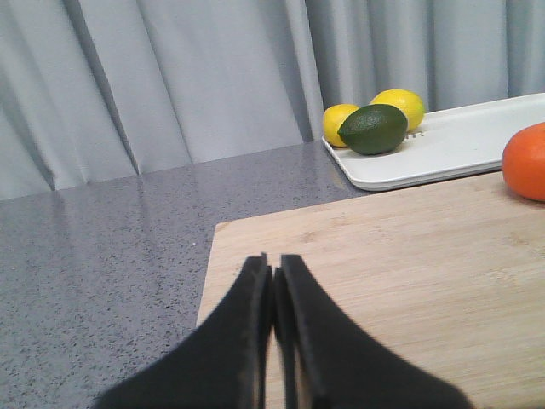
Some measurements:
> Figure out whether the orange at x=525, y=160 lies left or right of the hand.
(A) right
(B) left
A
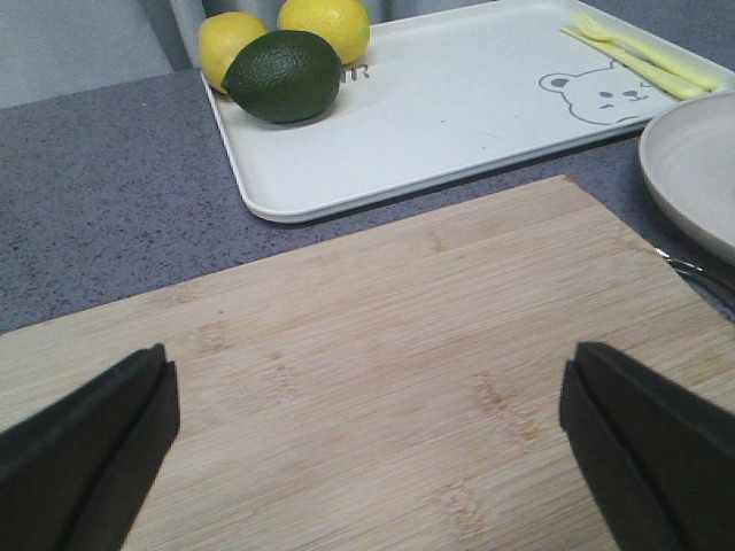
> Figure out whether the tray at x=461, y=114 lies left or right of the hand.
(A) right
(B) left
A
